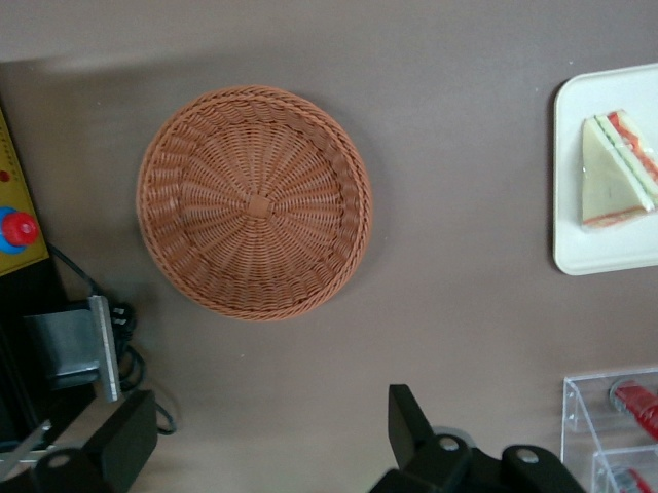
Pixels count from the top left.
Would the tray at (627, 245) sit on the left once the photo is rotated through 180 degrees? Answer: yes
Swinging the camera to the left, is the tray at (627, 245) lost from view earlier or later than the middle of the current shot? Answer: earlier
